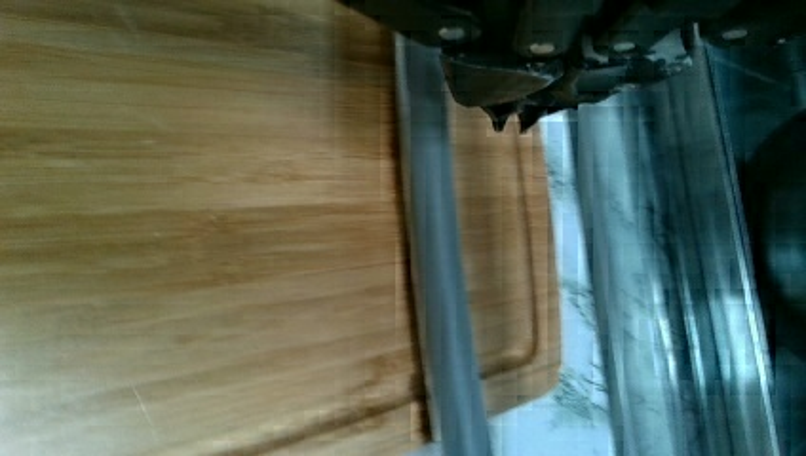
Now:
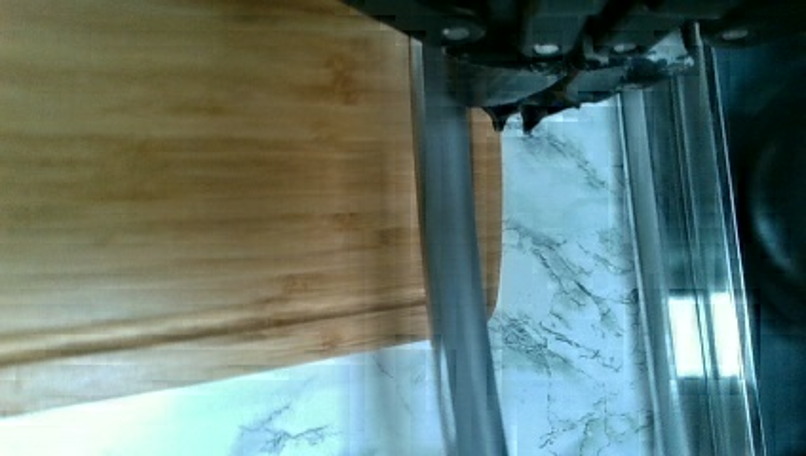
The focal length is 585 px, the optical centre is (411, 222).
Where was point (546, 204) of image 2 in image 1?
[577, 250]
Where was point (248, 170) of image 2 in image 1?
[330, 239]
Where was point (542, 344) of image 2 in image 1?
[585, 397]
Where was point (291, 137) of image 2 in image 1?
[369, 199]
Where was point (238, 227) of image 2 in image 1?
[325, 306]
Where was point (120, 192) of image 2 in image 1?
[201, 277]
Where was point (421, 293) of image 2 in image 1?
[497, 361]
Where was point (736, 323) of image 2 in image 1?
[759, 362]
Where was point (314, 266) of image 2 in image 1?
[400, 343]
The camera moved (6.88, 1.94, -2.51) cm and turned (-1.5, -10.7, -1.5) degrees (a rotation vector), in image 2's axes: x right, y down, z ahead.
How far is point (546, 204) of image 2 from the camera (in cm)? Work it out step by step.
Match in image 1: (577, 250)
Lens distortion: small
Without the rotation = (577, 250) rotated by (1.5, 10.7, 1.5) degrees = (702, 242)
Shift in x = 702 - 546 = 156 px
Pixels from centre = 702 - 411 = 291 px
Depth = (focal length · move right - pixels from centre · move ahead) / shift = (585 · 6.88 - 291 · (-2.51)) / 156 = (4024.8 - (-730.41)) / 156 = 4755.21 / 156 = 30.5 cm
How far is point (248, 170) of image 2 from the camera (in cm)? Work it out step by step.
Match in image 1: (330, 239)
Lens distortion: small
Without the rotation = (330, 239) rotated by (1.5, 10.7, 1.5) degrees = (440, 223)
Shift in x = 440 - 248 = 192 px
Pixels from centre = 440 - 411 = 29 px
Depth = (focal length · move right - pixels from centre · move ahead) / shift = (585 · 6.88 - 29 · (-2.51)) / 192 = (4024.8 - (-72.79)) / 192 = 4097.59 / 192 = 21.3 cm
